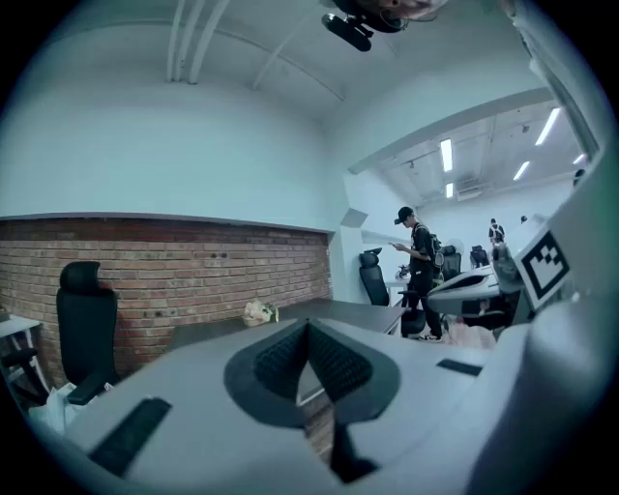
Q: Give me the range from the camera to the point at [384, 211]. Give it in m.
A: Estimated at 2.602 m.
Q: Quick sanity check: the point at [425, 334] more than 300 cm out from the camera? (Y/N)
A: N
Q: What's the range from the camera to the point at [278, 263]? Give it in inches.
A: I'd estimate 46.3 in.
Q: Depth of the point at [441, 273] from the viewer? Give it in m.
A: 1.290 m, roughly.
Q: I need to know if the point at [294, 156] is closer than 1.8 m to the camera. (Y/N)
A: Y
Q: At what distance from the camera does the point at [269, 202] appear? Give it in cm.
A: It's 106.0 cm away.
